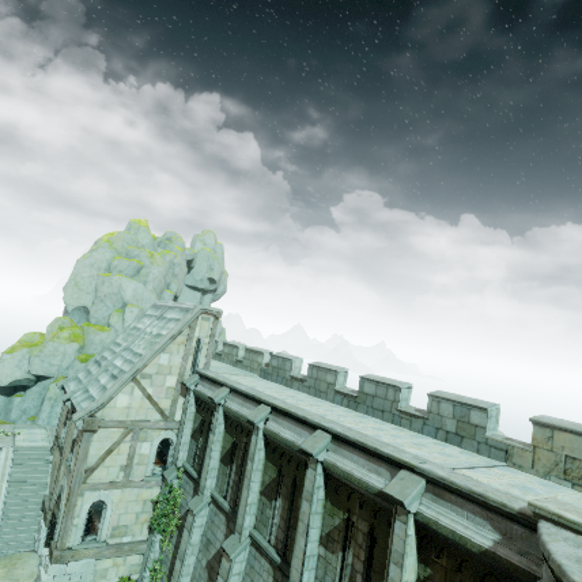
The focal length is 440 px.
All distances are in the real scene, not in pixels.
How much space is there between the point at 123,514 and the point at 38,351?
17018 millimetres

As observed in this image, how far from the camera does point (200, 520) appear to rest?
62.3 ft

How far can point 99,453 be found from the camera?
2119 centimetres

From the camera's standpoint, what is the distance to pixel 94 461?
21.1 meters

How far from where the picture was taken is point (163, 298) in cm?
4453

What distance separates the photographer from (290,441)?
1482 cm

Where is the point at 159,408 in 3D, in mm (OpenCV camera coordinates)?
(-6530, 5917, 22582)

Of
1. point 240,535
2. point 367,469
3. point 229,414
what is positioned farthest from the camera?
point 229,414

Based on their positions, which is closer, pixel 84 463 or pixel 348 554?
pixel 348 554

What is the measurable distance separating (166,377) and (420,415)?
13.2 m

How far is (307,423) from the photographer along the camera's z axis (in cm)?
1440

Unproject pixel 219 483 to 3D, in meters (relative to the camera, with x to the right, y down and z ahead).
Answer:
(-2.96, 8.13, 19.05)

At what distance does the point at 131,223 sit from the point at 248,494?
3712 centimetres

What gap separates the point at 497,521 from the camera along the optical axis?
8.78m

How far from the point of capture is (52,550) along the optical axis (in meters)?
20.3

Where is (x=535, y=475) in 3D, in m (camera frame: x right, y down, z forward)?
(6.59, 4.97, 11.72)

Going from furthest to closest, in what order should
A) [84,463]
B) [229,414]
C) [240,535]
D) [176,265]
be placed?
[176,265], [84,463], [229,414], [240,535]

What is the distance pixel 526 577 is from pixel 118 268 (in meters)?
36.2

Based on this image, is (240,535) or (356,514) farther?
(240,535)

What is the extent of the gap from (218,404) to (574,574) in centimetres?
1537

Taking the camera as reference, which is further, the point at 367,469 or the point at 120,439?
the point at 120,439

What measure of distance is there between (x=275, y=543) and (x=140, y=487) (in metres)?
9.90

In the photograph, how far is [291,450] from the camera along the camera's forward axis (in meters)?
15.0
